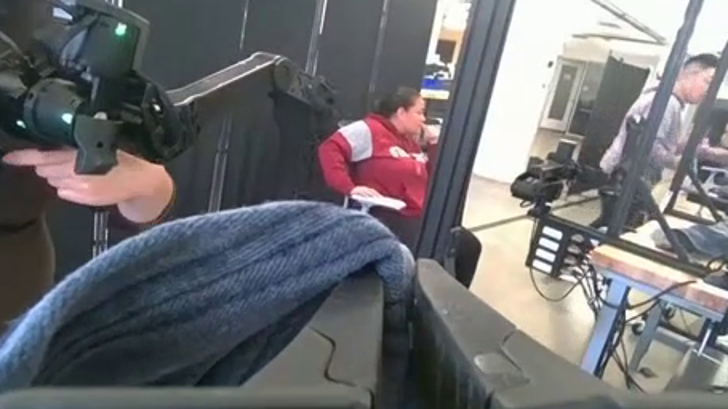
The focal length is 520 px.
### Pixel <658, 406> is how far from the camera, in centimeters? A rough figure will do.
4

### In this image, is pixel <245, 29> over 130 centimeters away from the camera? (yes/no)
yes

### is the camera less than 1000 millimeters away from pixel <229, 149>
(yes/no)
no

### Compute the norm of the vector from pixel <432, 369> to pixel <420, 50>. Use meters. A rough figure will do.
3.45

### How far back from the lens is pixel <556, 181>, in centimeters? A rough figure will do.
201

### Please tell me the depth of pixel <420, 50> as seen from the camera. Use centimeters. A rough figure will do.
336

